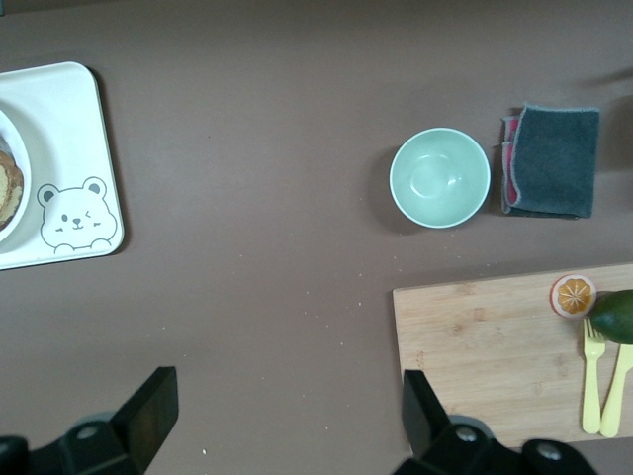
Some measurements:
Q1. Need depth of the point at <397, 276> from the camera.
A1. 0.530 meters.

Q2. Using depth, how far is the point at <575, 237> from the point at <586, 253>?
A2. 0.027 meters.

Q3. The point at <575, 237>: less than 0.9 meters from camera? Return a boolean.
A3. True

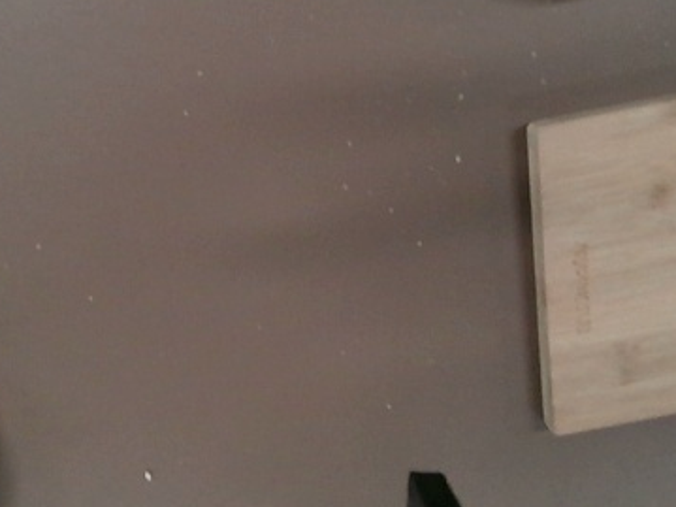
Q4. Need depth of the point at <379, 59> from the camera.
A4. 0.464 meters.

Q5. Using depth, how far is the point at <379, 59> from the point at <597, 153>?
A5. 0.156 meters.

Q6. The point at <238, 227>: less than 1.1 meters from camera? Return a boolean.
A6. True

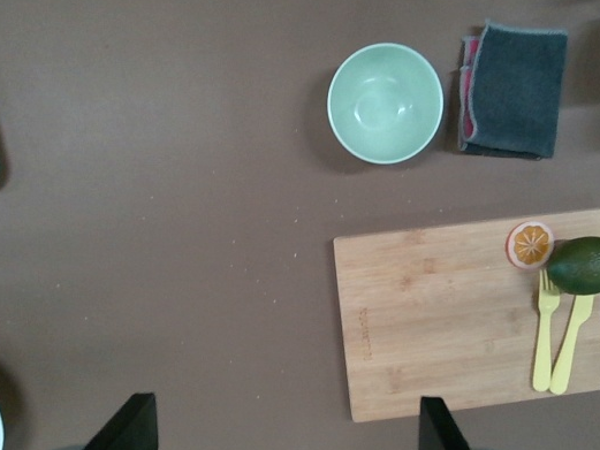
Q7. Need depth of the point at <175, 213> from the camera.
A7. 0.530 meters.

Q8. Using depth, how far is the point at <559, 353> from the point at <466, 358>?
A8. 0.118 meters.

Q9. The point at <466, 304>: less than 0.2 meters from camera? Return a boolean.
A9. False

